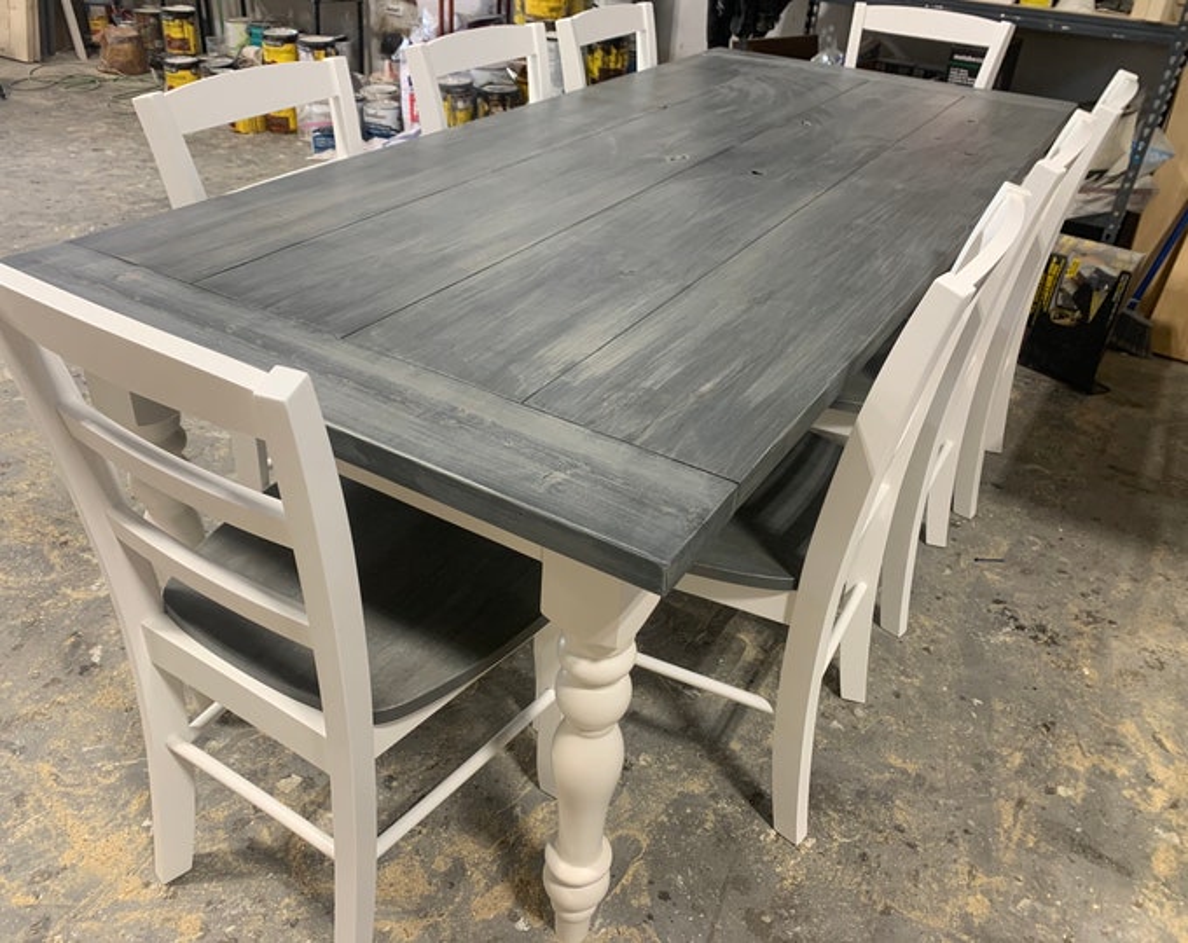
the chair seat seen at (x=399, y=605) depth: 163.7 cm.
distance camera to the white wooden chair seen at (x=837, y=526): 164.0 cm.
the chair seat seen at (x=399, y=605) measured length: 43.9 cm.
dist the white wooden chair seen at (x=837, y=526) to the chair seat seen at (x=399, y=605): 52.8 cm.
